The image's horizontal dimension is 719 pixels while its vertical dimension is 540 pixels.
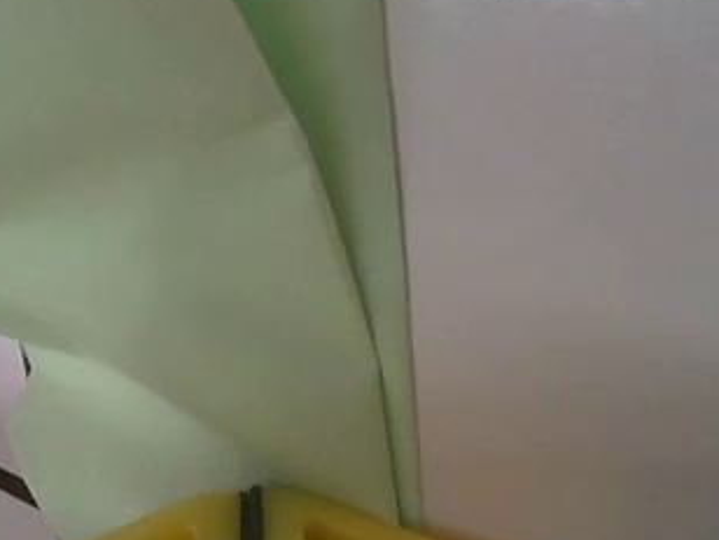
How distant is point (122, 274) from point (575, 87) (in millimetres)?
43

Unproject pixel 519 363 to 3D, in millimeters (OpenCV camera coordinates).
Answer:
(12, 7, 73)

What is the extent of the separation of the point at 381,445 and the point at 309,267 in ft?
0.06

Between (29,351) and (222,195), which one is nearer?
(222,195)

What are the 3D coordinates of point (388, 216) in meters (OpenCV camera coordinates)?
(0.002, -0.004, 0.073)

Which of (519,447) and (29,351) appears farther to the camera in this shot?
(29,351)

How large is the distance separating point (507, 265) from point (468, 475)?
2.0 cm

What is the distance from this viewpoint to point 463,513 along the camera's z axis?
8.2cm

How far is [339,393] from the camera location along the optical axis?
8.1cm

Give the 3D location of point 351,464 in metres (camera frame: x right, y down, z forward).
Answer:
(-0.001, 0.017, 0.084)

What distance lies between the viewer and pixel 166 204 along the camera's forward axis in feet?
0.26

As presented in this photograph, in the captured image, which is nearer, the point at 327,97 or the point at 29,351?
the point at 327,97

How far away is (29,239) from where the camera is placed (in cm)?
8.6

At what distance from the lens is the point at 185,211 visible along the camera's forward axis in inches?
3.06

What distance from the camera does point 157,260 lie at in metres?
0.08

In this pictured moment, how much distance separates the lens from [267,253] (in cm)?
7.7

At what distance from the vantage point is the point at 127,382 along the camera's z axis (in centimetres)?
9.3

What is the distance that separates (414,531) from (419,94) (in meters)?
0.04

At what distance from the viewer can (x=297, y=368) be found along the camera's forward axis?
81 millimetres

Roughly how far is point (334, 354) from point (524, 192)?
0.02 m
